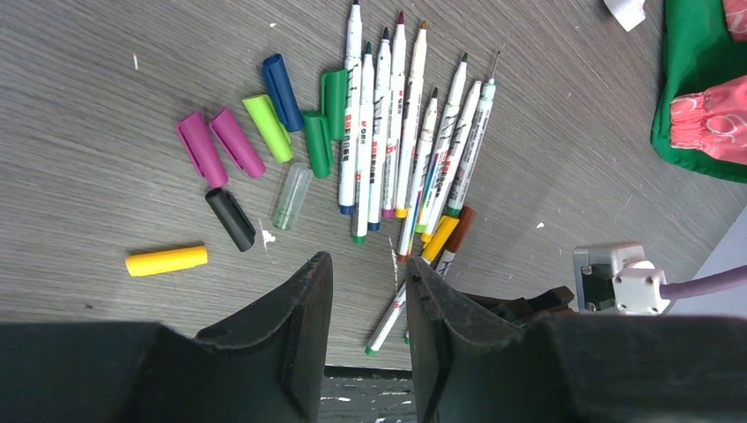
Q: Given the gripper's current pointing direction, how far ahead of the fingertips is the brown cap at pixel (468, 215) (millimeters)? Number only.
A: 122
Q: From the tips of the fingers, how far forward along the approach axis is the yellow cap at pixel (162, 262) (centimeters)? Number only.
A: 3.5
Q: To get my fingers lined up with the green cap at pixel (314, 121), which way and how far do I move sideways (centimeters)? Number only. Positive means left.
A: +3.2
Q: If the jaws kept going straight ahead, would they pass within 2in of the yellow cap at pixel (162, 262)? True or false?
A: false
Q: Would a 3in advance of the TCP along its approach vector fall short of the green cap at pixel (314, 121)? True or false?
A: true
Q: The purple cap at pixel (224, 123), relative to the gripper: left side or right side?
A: left
